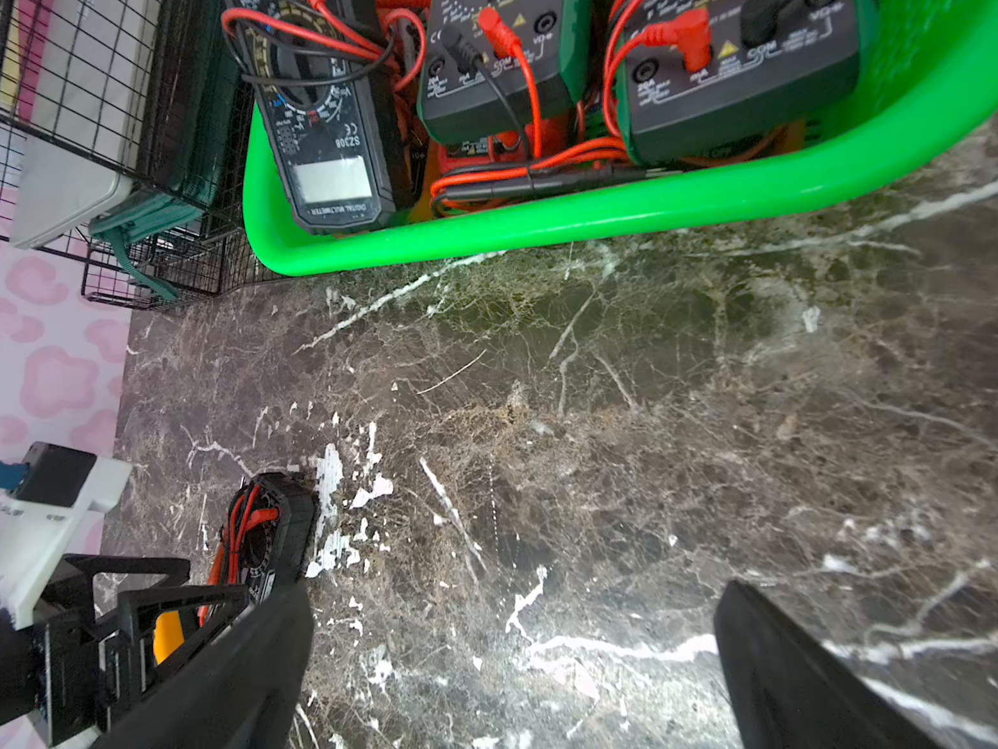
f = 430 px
(1) How close are the fingertips to the black multimeter @ (334, 129), distance-wise? Reply in plain English.
Solution: The fingertips are 21.2 cm from the black multimeter @ (334, 129).
(2) How far are the pincers' tips from the green basket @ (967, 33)? Reply in plain English.
Solution: Around 17.9 cm to the green basket.
